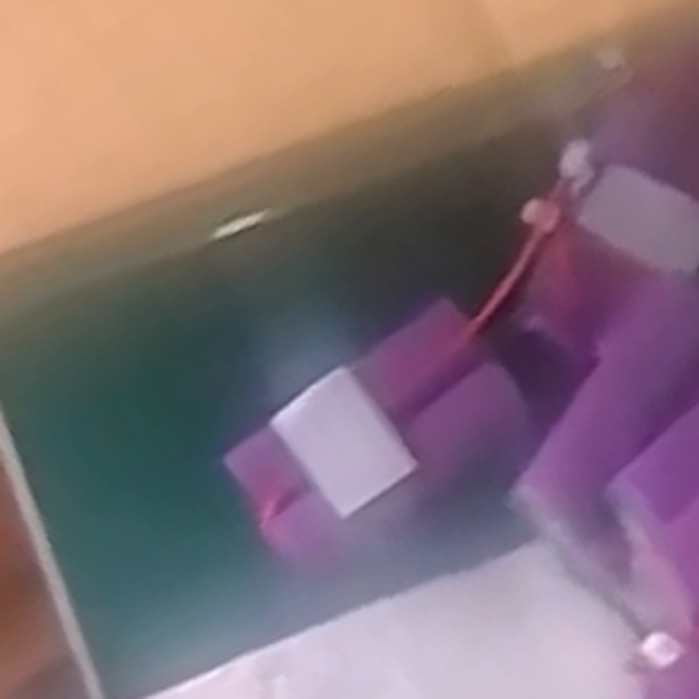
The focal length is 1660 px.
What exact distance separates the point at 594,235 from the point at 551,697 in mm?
108

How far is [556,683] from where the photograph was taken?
1.196 feet

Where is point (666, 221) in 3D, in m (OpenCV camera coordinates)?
(0.074, -0.030, 0.388)

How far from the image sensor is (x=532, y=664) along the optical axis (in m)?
0.368

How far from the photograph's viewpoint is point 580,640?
1.201 feet

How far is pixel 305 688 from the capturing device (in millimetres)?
377

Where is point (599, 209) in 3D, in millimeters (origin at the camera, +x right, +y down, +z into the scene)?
(59, -33, 390)

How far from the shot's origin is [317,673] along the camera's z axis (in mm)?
377

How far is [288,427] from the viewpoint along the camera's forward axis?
382mm

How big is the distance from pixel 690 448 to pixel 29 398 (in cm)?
14.7

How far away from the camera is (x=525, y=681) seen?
0.367 m

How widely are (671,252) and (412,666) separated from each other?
0.113 m

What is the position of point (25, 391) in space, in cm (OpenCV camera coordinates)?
(-7.2, 1.0, 37.8)

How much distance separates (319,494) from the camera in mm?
381

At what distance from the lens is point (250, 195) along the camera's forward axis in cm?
24.5

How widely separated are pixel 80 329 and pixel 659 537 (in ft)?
0.445
